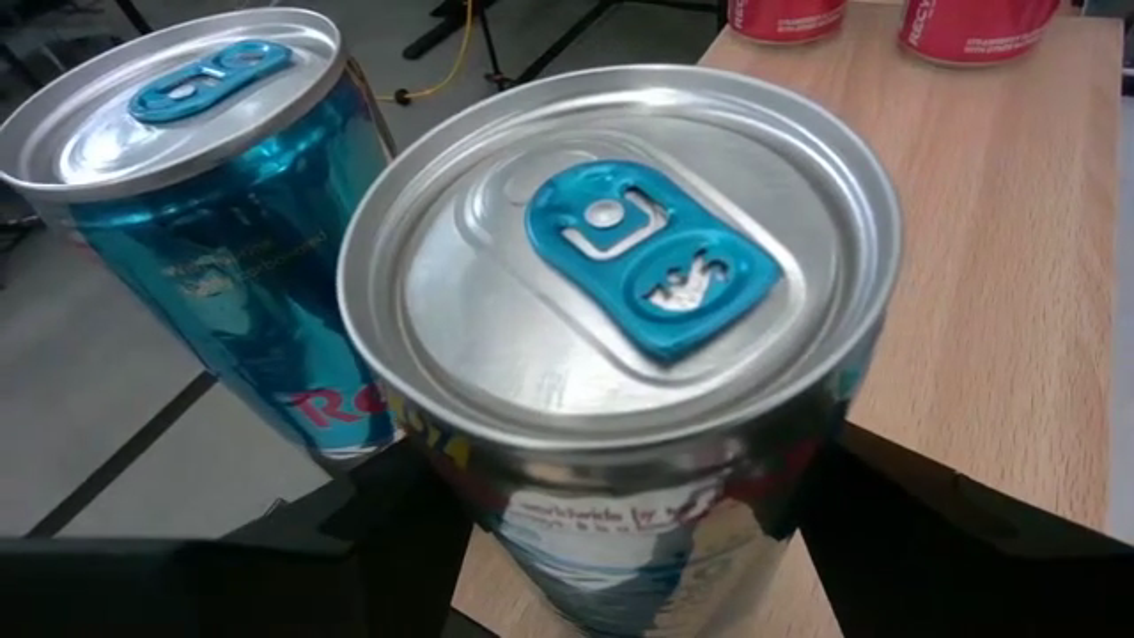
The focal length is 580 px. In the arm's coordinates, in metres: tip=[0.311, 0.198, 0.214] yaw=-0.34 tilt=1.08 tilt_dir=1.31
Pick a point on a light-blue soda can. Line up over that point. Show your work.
Light-blue soda can: pixel (619, 266)
Going straight down, the gripper lands at: (625, 425)
Gap right in the picture ≈ 0.003 m
Gap up in the picture ≈ -0.011 m, ignoring height (the point only appears above the landing spot because of the viewpoint)
Picture right, in the arm's axes = (cos(yaw), sin(yaw)) = (cos(-0.34), sin(-0.34)) = (0.943, -0.333)
Picture up, in the arm's axes = (-sin(yaw), cos(yaw)) = (0.333, 0.943)
Move = gap right * picture right + gap up * picture up = 0.003 * (0.943, -0.333) + (-0.011) * (0.333, 0.943) = (-0.001, -0.011) m
Target = tip + move = (0.311, 0.198) + (-0.001, -0.011) = (0.310, 0.187) m
Distance to move = sqrt((-0.001)^2 + (-0.011)^2) = 0.011 m
Lined up already (within 0.02 m)? 0.011 < 0.02, so yes
